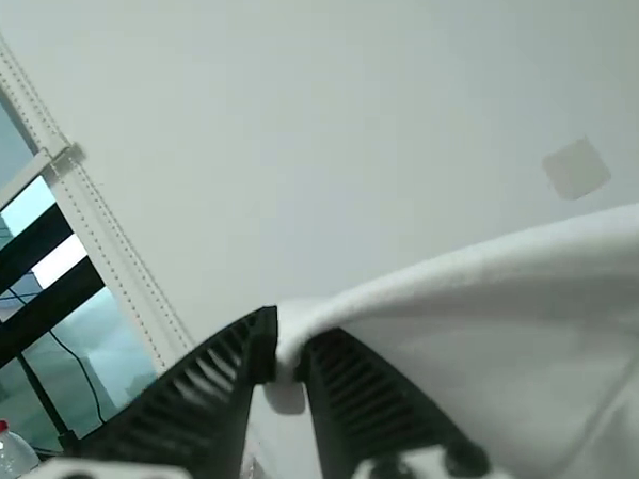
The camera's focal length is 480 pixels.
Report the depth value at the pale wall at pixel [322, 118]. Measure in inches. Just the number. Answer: 23.2
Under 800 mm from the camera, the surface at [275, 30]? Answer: yes
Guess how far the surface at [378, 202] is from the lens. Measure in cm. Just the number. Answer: 57.1
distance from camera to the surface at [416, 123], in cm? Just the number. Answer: 56.4
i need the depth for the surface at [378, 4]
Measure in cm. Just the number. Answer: 58.0
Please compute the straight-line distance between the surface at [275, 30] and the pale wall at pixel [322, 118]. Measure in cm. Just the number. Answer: 13.2
